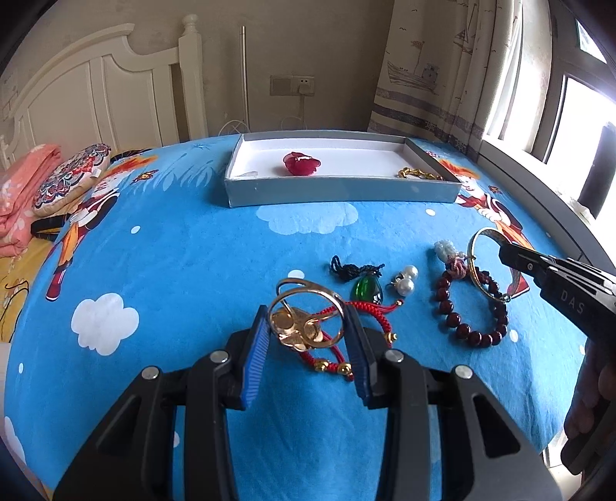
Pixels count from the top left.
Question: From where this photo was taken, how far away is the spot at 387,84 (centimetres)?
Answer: 57.2 centimetres

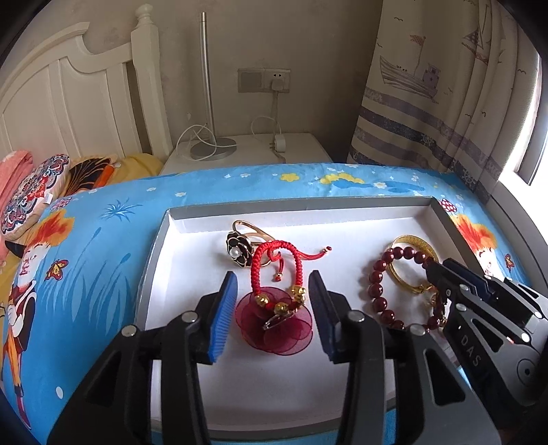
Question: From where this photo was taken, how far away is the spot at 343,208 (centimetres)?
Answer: 19.3 centimetres

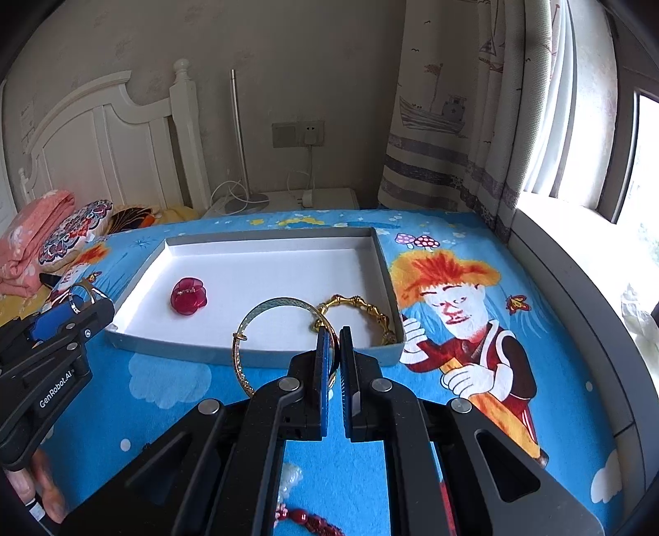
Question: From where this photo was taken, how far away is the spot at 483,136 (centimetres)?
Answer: 35.9 centimetres

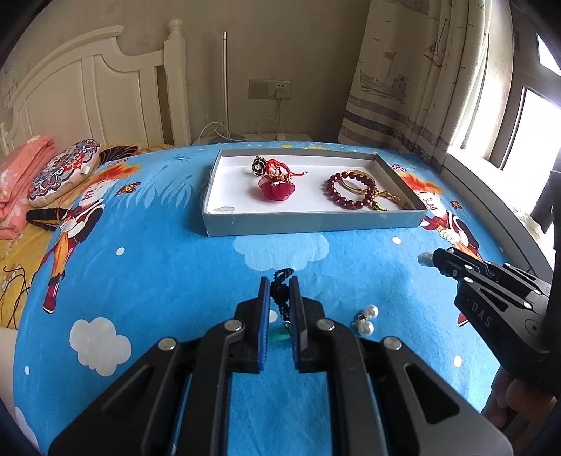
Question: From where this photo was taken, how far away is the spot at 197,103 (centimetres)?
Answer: 74.6 centimetres

